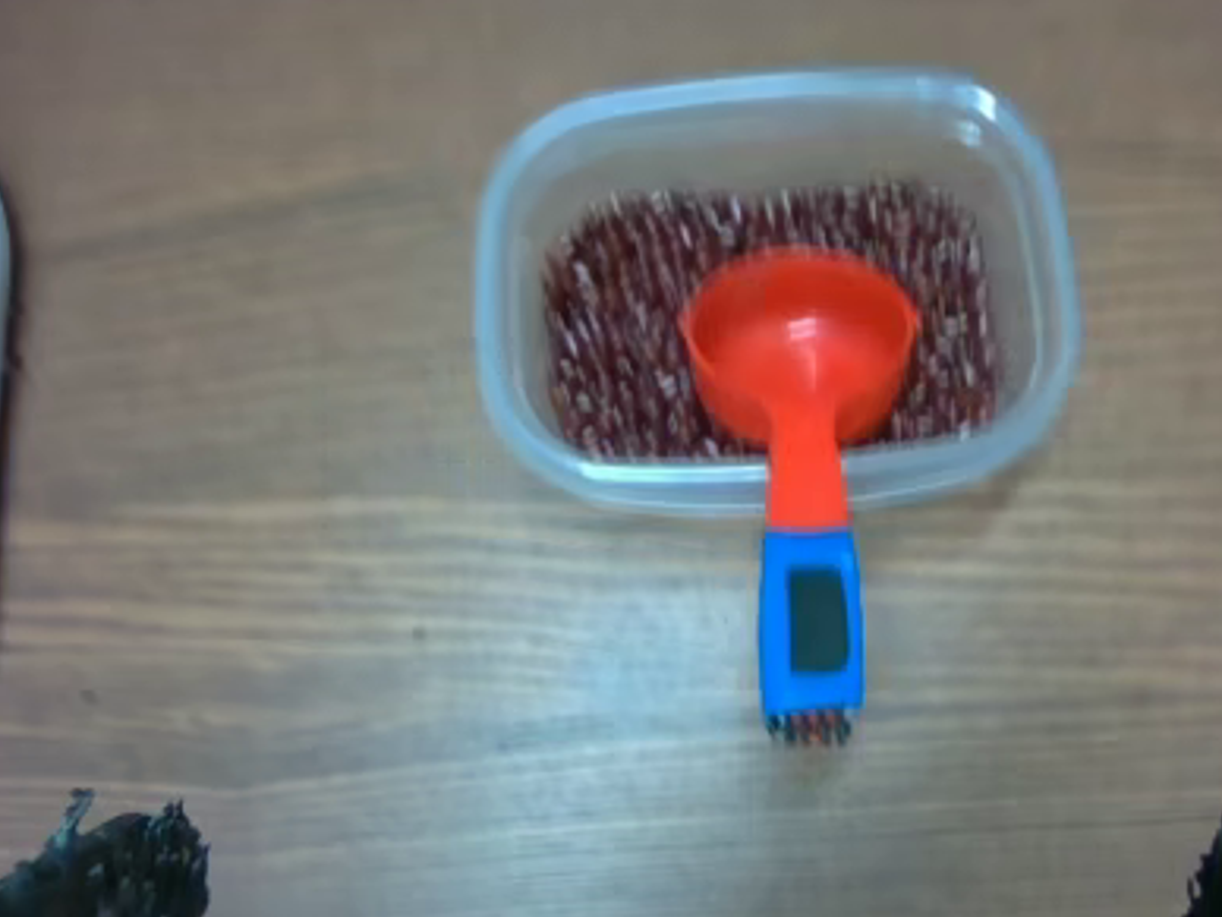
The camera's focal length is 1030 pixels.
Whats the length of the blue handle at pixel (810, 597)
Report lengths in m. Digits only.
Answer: 0.05
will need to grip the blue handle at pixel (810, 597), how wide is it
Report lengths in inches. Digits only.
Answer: 1
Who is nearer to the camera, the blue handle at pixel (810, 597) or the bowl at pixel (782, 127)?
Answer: blue handle
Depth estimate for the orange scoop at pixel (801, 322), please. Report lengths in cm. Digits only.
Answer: 32
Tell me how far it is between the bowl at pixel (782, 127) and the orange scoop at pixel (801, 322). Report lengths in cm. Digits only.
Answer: 6
